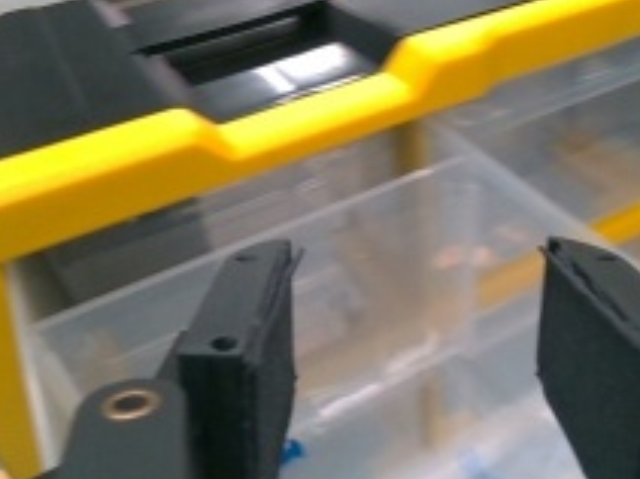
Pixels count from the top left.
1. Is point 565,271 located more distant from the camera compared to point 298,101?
No
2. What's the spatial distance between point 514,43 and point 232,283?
~136 mm
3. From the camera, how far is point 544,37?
~195 mm
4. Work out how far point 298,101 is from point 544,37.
~78 mm
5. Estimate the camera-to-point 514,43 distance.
~191 mm
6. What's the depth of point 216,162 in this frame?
~163 mm
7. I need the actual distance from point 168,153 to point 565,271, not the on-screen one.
~98 mm
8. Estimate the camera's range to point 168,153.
~157 mm
